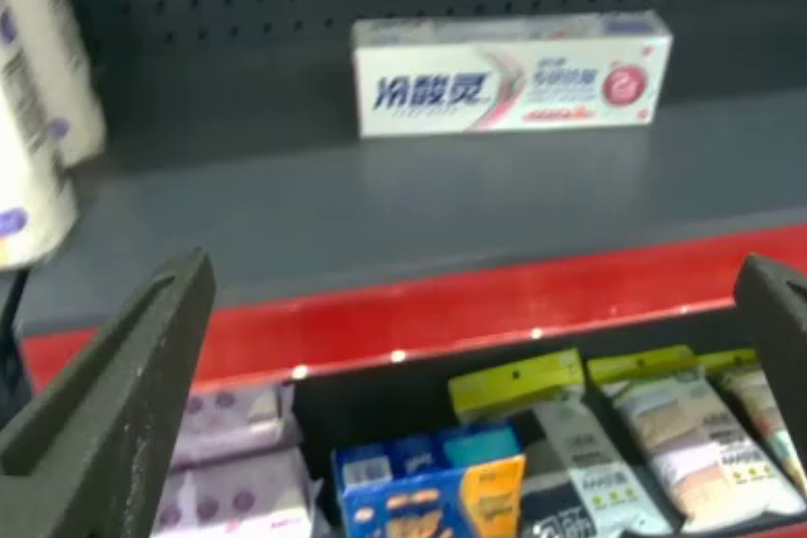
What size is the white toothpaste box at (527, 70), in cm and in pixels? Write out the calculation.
Physical size ≈ 19.2 cm
Opposite edges: (358, 78), (665, 65)
Size in the image = √((665 - 358)² + (78 - 65)²) = 307 px
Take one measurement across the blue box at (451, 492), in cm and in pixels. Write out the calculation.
Physical size ≈ 16.0 cm
Opposite edges: (343, 513), (520, 480)
Size in the image = √((520 - 343)² + (513 - 480)²) = 180 px
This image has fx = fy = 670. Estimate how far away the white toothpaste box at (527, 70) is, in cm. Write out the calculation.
Distance = focal length × physical size / size in the image = 670 × 19.2 / 307 = 41.9 cm
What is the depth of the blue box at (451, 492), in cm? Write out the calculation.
Distance = focal length × physical size / size in the image = 670 × 16.0 / 180 = 59.6 cm
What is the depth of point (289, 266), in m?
0.347
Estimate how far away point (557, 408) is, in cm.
75.5
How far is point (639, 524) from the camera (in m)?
0.663
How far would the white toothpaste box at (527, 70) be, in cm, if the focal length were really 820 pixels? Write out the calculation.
Distance = focal length × physical size / size in the image = 820 × 19.2 / 307 = 51.3 cm
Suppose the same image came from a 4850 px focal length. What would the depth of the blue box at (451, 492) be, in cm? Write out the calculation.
Distance = focal length × physical size / size in the image = 4850 × 16.0 / 180 = 431.1 cm
